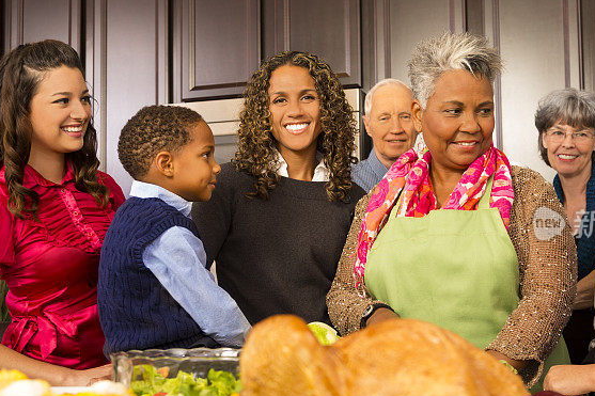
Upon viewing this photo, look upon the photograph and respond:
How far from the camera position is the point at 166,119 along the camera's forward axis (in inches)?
80.6

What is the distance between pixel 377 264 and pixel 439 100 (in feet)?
1.34

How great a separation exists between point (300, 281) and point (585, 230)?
113cm

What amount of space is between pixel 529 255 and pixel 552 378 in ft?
1.22

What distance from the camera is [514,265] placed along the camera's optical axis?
5.47 ft

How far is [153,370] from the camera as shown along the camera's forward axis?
2.78ft

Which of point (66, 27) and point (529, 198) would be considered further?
point (66, 27)

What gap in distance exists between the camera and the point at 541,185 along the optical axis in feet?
5.74

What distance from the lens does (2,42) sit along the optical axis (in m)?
4.18

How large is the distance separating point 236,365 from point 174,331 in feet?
2.89

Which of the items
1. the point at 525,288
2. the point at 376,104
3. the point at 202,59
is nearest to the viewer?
the point at 525,288

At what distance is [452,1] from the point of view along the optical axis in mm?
3430

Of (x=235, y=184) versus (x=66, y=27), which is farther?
(x=66, y=27)

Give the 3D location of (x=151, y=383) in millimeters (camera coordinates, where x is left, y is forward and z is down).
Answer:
(160, 843, 204)

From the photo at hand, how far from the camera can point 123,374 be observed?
2.86 ft

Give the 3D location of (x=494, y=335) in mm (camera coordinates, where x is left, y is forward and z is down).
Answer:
(-433, 1654, 303)

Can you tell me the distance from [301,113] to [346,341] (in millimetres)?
1419

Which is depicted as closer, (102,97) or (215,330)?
(215,330)

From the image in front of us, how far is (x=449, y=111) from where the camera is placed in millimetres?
1779

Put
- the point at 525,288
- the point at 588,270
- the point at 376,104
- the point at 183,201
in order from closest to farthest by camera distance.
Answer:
the point at 525,288, the point at 183,201, the point at 588,270, the point at 376,104

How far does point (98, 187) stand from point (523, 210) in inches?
44.0

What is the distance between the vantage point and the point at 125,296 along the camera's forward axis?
5.59 feet

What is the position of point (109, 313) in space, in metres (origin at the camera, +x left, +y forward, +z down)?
(0.42, 1.71, 0.26)
